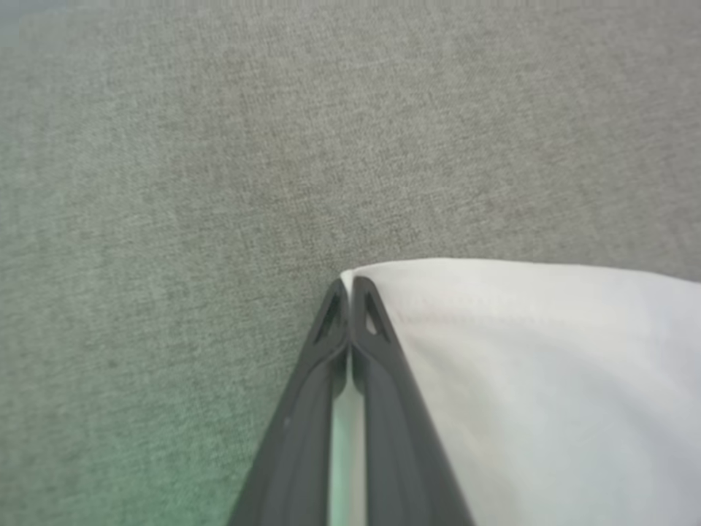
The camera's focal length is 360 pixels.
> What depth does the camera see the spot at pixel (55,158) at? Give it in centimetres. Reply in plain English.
Somewhere near 10.1 cm.
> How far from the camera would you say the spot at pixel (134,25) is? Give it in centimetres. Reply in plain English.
11.2 cm from the camera.
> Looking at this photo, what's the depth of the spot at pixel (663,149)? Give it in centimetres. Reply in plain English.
11.9 cm.
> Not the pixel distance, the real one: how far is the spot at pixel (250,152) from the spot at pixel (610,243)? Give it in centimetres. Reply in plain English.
Somewhere around 11.4 cm.
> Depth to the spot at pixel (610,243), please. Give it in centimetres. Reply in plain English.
Approximately 11.1 cm.
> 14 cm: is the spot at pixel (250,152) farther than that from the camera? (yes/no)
No
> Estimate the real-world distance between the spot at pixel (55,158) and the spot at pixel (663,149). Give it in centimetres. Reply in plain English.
19.1 cm or so.
